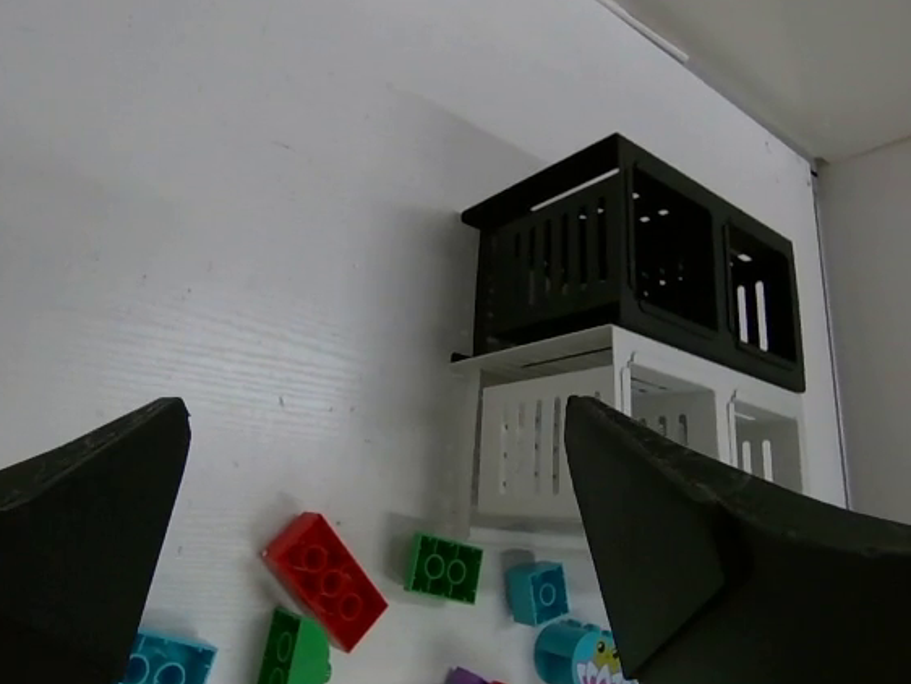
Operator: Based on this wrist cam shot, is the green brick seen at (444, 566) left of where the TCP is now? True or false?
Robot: False
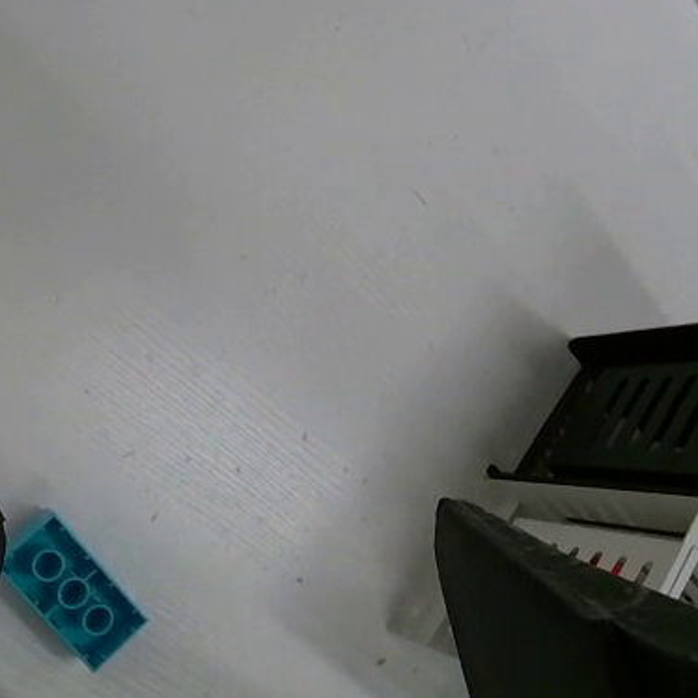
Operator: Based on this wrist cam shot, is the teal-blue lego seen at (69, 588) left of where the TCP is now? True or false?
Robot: True
